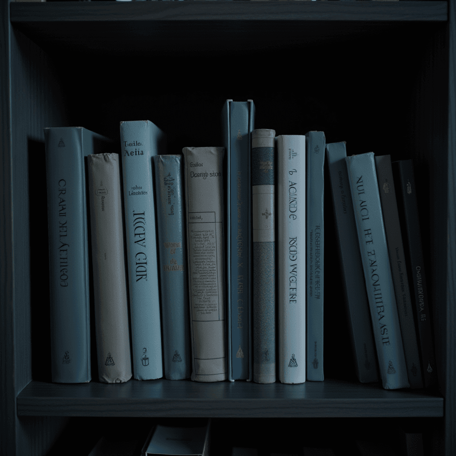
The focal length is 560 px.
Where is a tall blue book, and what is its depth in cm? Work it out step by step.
Position in the image: (240, 236)
Endpoints: (238, 102), (240, 378)
Span in pixels = √((240 − 238)² + (378 − 102)²) = 276 px
True span ≈ 25.4 cm
Depth = focal length × true span ÷ span in pixels = 560 × 25.4 ÷ 276 = 51.5 cm
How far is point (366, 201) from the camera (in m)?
0.515
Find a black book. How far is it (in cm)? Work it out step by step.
Position in the image: (416, 264)
Endpoints: (401, 160), (431, 386)
Span in pixels = √((431 − 401)² + (386 − 160)²) = 228 px
True span ≈ 20.9 cm
Depth = focal length × true span ÷ span in pixels = 560 × 20.9 ÷ 228 = 51.3 cm
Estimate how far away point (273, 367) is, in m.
0.516
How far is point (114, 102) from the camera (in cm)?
65.0
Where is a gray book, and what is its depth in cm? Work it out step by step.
Position in the image: (206, 260)
Endpoints: (202, 147), (209, 380)
Span in pixels = √((209 − 202)² + (380 − 147)²) = 233 px
True span ≈ 21.6 cm
Depth = focal length × true span ÷ span in pixels = 560 × 21.6 ÷ 233 = 51.9 cm
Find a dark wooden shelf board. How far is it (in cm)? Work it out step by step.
Position in the image: (224, 398)
Endpoints: (17, 398), (441, 401)
Span in pixels = √((441 − 17)² + (401 − 398)²) = 424 px
True span ≈ 37.2 cm
Depth = focal length × true span ÷ span in pixels = 560 × 37.2 ÷ 424 = 49.1 cm
